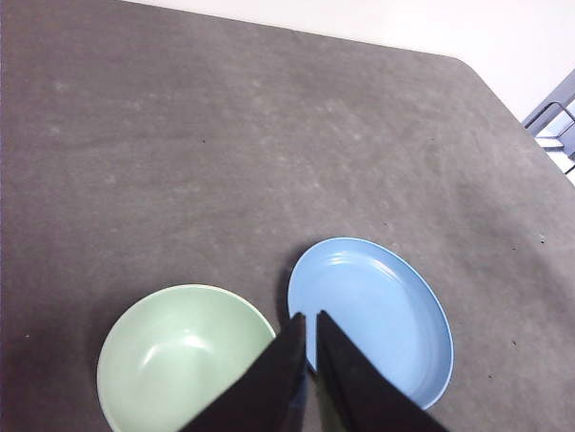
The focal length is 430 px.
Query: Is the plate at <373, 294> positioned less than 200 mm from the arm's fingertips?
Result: no
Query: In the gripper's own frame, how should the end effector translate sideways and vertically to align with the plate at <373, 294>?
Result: right: 71 mm, down: 187 mm
